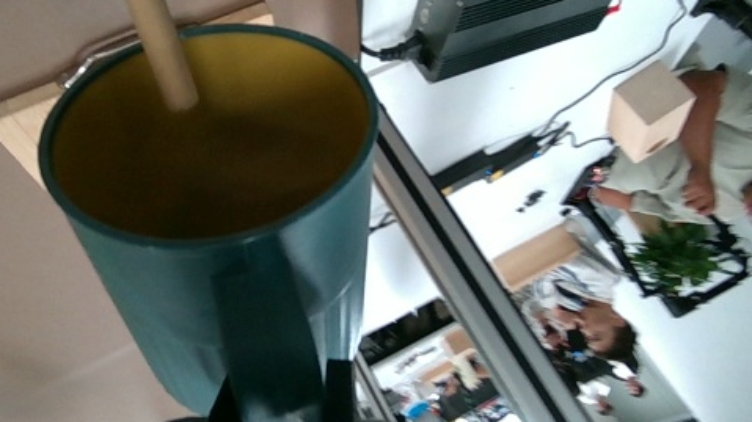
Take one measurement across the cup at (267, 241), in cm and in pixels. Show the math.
Actual size ~ 6.7 cm
Edge pixels: (125, 323), (370, 182)
Apparent size = sqrt((370 - 125)**2 + (323 - 182)**2) = 283 px
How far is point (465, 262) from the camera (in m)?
0.535
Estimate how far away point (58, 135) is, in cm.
14.2
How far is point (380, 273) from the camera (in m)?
1.323
